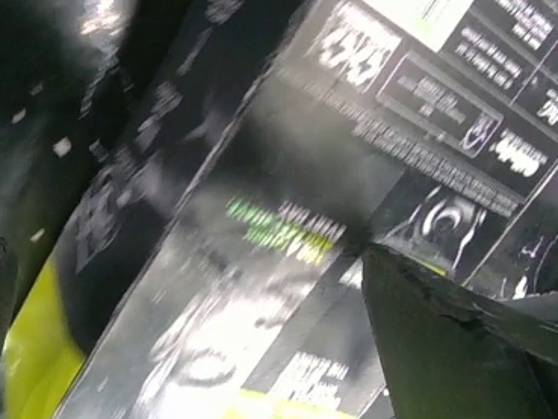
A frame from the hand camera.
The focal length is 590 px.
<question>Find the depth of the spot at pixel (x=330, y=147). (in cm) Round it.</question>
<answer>13</answer>
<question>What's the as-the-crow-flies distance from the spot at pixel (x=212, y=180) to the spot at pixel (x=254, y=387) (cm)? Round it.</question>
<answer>7</answer>
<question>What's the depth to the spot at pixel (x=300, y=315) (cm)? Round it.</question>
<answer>16</answer>
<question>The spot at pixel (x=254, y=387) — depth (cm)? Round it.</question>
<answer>17</answer>
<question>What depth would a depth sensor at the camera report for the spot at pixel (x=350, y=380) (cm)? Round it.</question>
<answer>18</answer>
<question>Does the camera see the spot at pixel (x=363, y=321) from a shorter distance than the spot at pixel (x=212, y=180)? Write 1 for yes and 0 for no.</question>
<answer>0</answer>
